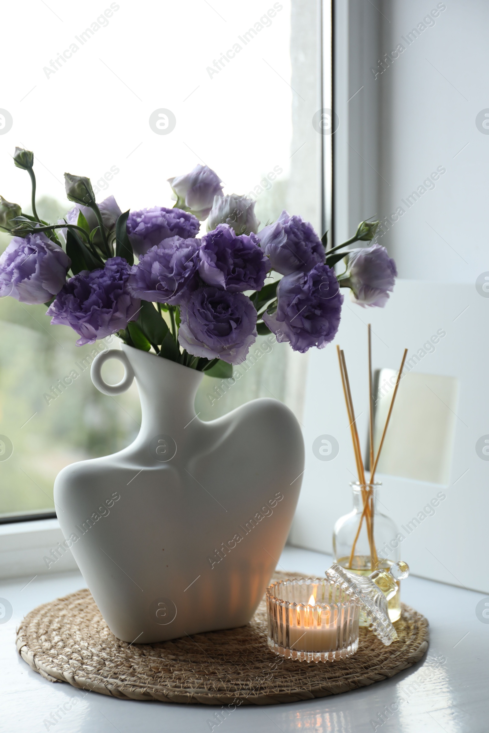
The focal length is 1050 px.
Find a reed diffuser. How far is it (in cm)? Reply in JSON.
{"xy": [366, 517], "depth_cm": 102.8}
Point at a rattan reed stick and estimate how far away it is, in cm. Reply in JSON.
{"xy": [388, 418], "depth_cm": 103.0}
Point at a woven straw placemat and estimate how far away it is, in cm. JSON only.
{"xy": [201, 658], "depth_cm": 91.4}
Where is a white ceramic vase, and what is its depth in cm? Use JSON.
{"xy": [182, 507], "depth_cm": 93.7}
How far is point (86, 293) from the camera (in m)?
0.874
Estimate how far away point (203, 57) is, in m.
1.315
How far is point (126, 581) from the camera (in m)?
0.917
